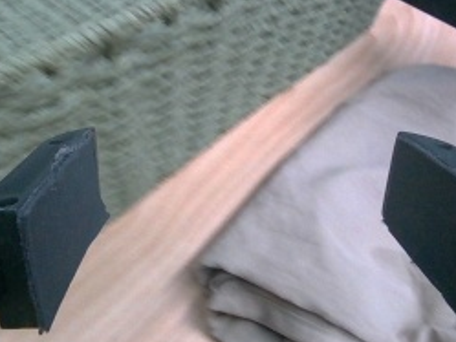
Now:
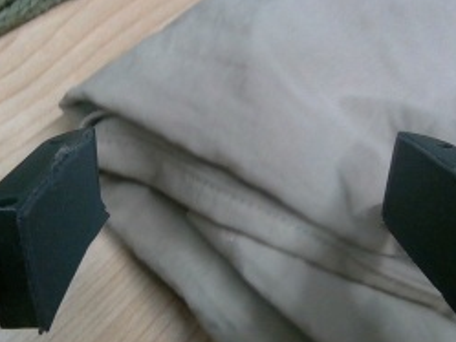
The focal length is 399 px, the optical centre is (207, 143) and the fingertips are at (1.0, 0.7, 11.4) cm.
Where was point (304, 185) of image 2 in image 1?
[369, 325]
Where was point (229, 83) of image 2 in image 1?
[310, 255]
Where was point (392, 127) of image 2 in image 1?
[410, 273]
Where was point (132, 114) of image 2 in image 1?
[254, 279]
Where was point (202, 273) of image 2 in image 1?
out of view
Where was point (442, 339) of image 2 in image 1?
out of view
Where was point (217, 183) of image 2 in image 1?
[312, 324]
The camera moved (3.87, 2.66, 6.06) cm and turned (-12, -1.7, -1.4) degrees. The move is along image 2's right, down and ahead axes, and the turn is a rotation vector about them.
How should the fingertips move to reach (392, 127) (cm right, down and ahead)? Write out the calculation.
Same point in image 1: (410, 273)
Lens distortion: small
Without the rotation = (410, 273) rotated by (12, 1.7, 1.4) degrees = (413, 191)
Parallax in y = 191 - 127 = 64 px
Pixels from centre = 191 - 143 = 48 px
Depth = (focal length * move down - pixels from centre * move ahead) / parallax = (399 * 2.66 - 48 * 6.06) / 64 = (1061.34 - 290.88) / 64 = 770.46 / 64 = 12.0 cm
Right of the camera = (x - centre x) * depth / focal length = (392 - 207) * 12.0 / 399 = 5.6 cm
Down from the camera = (y - centre y) * depth / focal length = (127 - 143) * 12.0 / 399 = -0.5 cm
Offset = (right, down, depth) - fingertips = (5.6, -0.5, 12.0) - (1.0, 0.7, 11.4) = (4.6, -1.2, 0.6) cm
Would the fingertips close on that exact spot? maybe
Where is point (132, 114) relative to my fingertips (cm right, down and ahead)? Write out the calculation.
Same point in image 1: (254, 279)
Lens distortion: small
Without the rotation = (254, 279) rotated by (12, 1.7, 1.4) degrees = (261, 192)
Parallax in x = 261 - 132 = 129 px
Pixels from centre = 261 - 207 = 54 px
Depth = (focal length * move right - pixels from centre * move ahead) / parallax = (399 * 3.87 - 54 * 6.06) / 129 = (1544.13 - 327.24) / 129 = 1216.89 / 129 = 9.4 cm
Right of the camera = (x - centre x) * depth / focal length = (132 - 207) * 9.4 / 399 = -1.8 cm
Down from the camera = (y - centre y) * depth / focal length = (114 - 143) * 9.4 / 399 = -0.7 cm
Offset = (right, down, depth) - fingertips = (-1.8, -0.7, 9.4) - (1.0, 0.7, 11.4) = (-2.8, -1.4, -2.0) cm
Would the fingertips close on that exact spot? no
